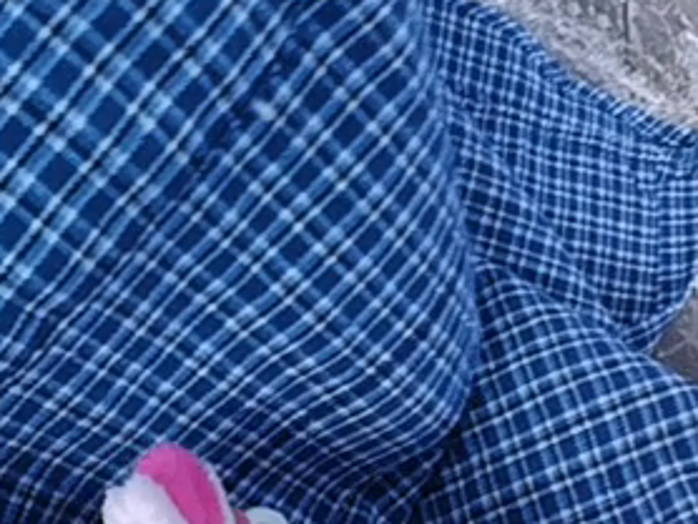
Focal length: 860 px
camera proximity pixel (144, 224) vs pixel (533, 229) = pixel (144, 224)
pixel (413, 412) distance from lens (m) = 0.148
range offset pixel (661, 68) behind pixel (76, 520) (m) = 0.146
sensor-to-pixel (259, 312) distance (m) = 0.126
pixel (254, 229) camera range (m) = 0.121
